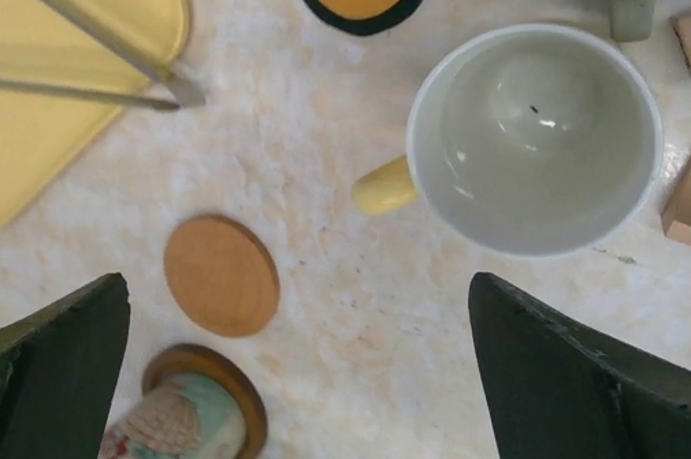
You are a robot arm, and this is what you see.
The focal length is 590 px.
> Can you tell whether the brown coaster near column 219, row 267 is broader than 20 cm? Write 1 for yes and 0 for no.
0
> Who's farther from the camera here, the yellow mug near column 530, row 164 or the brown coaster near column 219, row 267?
brown coaster
